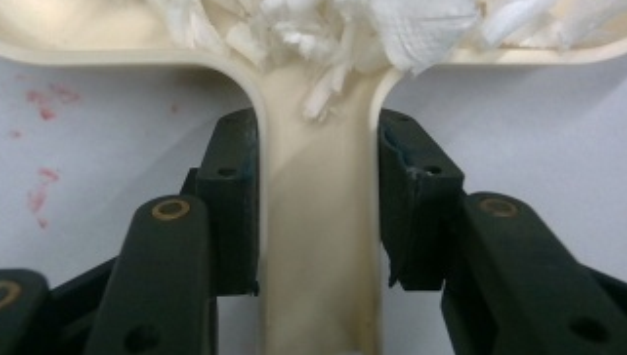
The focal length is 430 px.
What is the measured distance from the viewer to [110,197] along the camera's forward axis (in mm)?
105

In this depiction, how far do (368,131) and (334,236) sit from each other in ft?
0.08

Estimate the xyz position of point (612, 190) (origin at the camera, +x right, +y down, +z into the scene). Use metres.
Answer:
(0.079, 0.003, 0.115)

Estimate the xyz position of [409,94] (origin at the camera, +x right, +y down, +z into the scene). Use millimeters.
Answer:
(24, -21, 108)

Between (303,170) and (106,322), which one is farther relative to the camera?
(303,170)

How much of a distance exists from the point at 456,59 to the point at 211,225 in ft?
0.20

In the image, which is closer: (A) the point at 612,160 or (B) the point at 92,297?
(B) the point at 92,297

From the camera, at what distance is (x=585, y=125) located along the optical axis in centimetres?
11.4

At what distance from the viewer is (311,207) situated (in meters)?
0.10

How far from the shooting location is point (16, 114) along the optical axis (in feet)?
0.33

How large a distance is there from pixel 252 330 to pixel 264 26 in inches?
2.88

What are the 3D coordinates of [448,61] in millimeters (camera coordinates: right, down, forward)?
(28, -24, 90)

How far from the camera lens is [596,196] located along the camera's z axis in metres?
0.12

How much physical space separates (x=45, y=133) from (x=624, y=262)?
0.15m

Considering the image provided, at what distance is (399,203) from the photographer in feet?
0.25

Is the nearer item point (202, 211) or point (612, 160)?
point (202, 211)

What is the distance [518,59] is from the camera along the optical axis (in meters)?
0.09

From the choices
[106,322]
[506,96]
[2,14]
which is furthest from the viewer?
[506,96]

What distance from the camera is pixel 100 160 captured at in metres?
0.10

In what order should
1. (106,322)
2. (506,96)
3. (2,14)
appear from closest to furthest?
(106,322), (2,14), (506,96)

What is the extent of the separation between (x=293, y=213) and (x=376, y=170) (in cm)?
2.1

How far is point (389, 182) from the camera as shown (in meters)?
0.08
